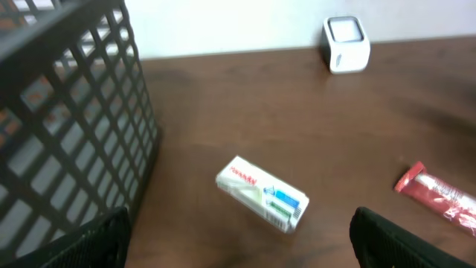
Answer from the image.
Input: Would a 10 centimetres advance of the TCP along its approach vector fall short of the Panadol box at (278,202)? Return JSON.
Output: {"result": true}
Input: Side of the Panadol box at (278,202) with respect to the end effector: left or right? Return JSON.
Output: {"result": "right"}
